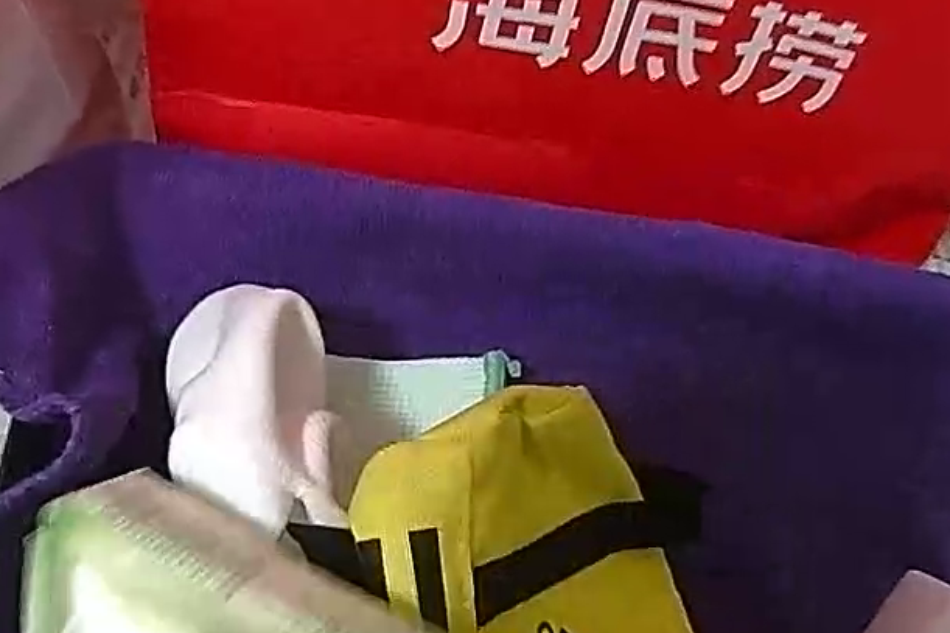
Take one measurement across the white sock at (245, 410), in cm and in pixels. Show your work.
True span ≈ 3.0 cm
Edge pixels: (173, 414), (328, 406)
Span in pixels = √((328 − 173)² + (414 − 406)²) = 155 px
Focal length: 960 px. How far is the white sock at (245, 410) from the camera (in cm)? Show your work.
Depth = focal length × true span ÷ span in pixels = 960 × 3.0 ÷ 155 = 18.6 cm
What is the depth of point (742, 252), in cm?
24.2
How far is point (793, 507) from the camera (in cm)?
24.2
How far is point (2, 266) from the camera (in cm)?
18.8
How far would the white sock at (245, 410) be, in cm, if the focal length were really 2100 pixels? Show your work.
Depth = focal length × true span ÷ span in pixels = 2100 × 3.0 ÷ 155 = 40.6 cm
